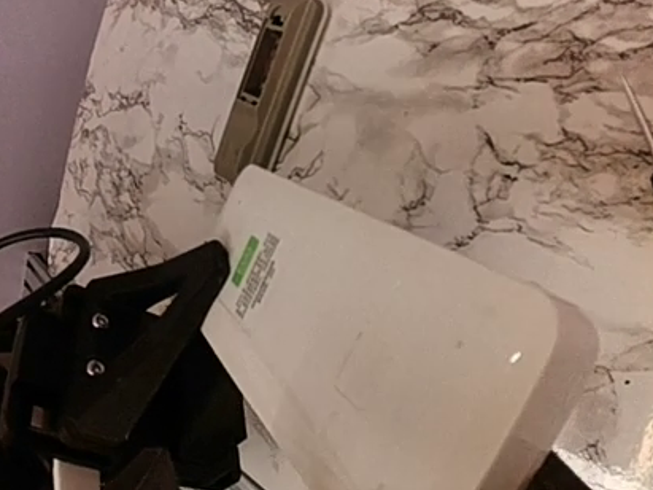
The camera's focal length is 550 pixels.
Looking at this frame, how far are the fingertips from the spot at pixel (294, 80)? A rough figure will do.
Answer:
275 mm.
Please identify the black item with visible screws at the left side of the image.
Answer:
A gripper
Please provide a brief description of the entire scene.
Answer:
A black gripper reaches in from the left beside a large white object with rounded corners, which bears a small printed patch that is partly green. A narrow grey-brown object with a recessed opening lies near the top of the image. Both objects are on a pale surface with a dark marbled pattern.
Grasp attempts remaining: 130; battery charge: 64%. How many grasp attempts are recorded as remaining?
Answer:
There are 130 grasp attempts remaining.
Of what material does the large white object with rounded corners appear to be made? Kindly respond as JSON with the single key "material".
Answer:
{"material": "plastic"}
